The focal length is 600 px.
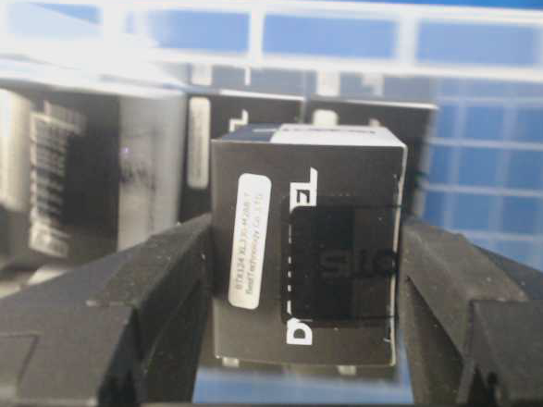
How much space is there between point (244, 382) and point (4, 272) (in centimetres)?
14.9

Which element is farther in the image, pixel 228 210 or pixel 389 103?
pixel 389 103

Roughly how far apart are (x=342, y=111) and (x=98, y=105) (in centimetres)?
9.5

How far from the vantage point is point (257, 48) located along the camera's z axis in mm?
136

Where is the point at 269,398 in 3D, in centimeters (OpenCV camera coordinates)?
(-0.1, 10.3, 31.5)

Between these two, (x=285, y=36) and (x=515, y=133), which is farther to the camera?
(x=515, y=133)

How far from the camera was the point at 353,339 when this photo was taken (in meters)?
0.149

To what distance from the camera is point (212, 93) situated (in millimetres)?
242

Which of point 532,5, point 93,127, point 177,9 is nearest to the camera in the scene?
point 177,9

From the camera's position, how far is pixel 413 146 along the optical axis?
23.9 cm

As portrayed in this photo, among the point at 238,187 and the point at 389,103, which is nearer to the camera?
the point at 238,187

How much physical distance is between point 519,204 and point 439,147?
4.9 centimetres

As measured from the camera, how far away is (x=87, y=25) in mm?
137

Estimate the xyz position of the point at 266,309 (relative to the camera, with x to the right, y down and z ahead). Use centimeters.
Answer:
(-0.1, 2.7, 15.0)

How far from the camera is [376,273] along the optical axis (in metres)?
0.145

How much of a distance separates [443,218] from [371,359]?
0.529 ft

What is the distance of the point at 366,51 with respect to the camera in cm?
13.3

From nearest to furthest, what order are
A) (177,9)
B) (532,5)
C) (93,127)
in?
(177,9) → (93,127) → (532,5)

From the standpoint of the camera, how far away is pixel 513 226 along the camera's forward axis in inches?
11.59

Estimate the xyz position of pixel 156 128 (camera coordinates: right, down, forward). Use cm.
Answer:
(-3.9, -2.6, 20.6)

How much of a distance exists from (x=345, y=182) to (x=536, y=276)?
5.1 cm

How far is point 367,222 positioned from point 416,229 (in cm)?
1.3

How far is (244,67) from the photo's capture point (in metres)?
0.139
